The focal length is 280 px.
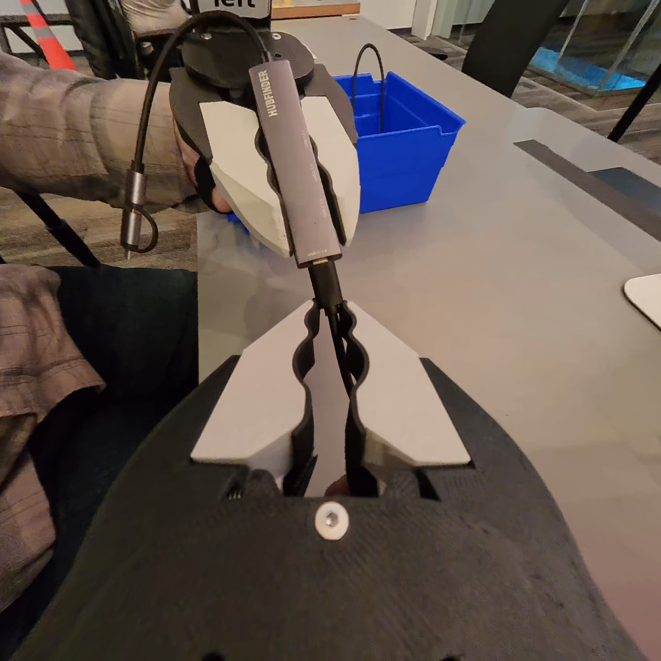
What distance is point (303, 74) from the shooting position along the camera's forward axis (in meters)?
0.156

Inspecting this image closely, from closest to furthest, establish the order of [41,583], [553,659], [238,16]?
[553,659], [238,16], [41,583]

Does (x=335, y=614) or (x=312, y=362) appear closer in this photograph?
(x=335, y=614)

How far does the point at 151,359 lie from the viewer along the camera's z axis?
0.316 m

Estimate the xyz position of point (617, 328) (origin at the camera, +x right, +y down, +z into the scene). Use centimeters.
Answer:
(29.0, -0.2, 28.0)

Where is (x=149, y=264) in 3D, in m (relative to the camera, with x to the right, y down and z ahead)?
(-0.879, -0.319, 1.347)

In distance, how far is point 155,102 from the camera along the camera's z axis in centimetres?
21.6

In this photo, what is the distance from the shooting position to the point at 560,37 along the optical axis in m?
3.414

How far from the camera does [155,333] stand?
324mm

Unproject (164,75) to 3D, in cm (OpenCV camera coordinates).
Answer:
(-70.2, -107.7, 117.0)

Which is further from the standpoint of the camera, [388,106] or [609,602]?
[388,106]

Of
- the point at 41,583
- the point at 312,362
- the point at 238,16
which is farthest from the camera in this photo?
the point at 41,583

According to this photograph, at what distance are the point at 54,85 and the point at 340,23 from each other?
4.916ft

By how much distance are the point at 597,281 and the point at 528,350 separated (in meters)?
0.147

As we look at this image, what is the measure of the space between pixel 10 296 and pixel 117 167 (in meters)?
0.142

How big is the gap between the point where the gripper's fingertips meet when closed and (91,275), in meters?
0.344

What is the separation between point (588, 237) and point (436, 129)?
0.808 feet

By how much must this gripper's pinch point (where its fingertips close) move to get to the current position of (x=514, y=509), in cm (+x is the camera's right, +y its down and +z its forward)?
(3.6, 5.1, -9.7)

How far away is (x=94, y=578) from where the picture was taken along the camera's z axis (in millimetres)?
46

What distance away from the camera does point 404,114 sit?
1.386ft

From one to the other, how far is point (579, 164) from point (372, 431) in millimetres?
659

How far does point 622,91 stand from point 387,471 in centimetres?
433.7

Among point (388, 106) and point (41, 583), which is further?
point (388, 106)

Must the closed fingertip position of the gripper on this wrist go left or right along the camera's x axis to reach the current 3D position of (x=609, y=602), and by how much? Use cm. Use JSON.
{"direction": "right", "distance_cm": 16.7}

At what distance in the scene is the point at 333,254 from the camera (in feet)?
0.407

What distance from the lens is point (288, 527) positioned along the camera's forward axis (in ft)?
0.159

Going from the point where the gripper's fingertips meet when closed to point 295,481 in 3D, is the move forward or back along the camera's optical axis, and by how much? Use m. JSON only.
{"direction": "forward", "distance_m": 0.048}
